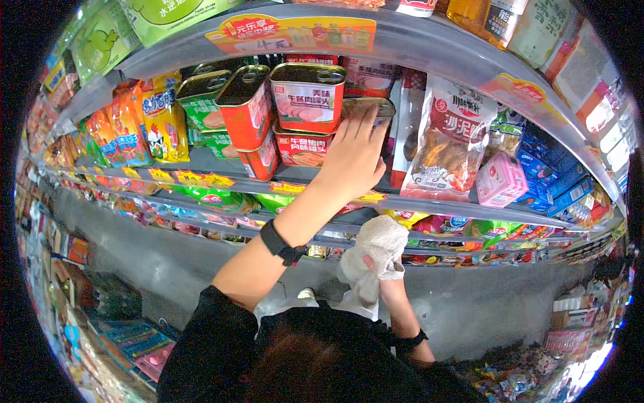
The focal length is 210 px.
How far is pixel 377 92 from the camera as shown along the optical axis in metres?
0.329

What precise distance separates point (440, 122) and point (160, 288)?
6.764ft

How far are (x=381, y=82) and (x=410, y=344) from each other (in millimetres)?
491

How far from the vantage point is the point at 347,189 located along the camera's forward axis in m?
0.257

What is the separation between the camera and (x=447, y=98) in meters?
0.260

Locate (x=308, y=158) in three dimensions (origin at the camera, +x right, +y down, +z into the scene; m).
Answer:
(-0.035, -0.073, 0.361)

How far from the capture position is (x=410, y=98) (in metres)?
0.296

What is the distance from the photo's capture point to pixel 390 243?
1.016 ft

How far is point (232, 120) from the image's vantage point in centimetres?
23.3

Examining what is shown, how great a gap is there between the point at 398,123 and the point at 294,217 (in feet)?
0.784

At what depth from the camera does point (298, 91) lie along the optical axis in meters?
0.231

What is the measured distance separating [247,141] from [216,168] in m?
0.172

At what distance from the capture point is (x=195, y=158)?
0.391 meters

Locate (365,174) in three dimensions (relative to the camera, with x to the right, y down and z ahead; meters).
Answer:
(0.047, -0.033, 0.262)

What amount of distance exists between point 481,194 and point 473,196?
0.075 feet

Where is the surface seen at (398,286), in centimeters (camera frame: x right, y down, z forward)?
(11.9, 14.9, 31.8)

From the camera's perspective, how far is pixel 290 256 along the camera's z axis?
252 mm
